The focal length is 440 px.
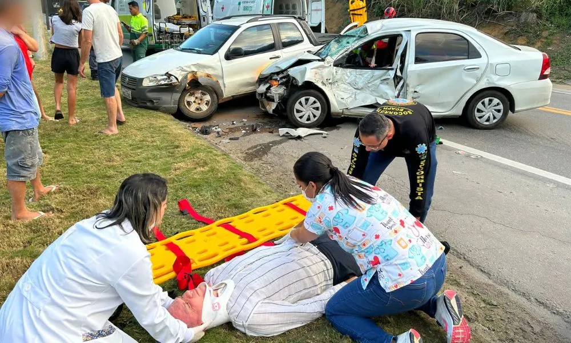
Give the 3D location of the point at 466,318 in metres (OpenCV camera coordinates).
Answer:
(1.28, 1.04, 3.08)

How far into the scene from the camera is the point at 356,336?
2.70m

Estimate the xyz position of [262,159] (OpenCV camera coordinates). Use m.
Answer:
(-0.32, -0.17, 6.12)

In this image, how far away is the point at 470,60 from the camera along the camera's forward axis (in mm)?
6906

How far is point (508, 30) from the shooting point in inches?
615

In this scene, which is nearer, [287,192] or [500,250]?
[500,250]

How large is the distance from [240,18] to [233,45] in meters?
1.19

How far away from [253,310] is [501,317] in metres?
1.76

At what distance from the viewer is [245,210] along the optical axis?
451 centimetres

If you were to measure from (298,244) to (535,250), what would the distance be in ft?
7.39

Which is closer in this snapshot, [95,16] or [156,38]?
[95,16]

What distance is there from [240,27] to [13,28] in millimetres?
4547

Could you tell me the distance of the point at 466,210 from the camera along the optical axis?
4.62 meters

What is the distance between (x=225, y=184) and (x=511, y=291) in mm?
3066

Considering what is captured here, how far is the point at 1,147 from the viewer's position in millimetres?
6020

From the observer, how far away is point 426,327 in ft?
9.68

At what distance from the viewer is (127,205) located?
83.0 inches

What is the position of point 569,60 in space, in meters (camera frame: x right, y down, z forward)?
(8.46, -3.31, 12.97)

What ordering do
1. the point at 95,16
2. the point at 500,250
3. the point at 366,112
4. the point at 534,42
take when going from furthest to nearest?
the point at 534,42, the point at 366,112, the point at 95,16, the point at 500,250

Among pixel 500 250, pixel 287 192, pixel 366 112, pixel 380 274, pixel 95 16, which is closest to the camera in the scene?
pixel 380 274

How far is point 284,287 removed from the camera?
2.91 m

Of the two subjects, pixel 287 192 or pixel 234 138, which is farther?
pixel 234 138

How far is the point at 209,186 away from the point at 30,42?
2.43 m
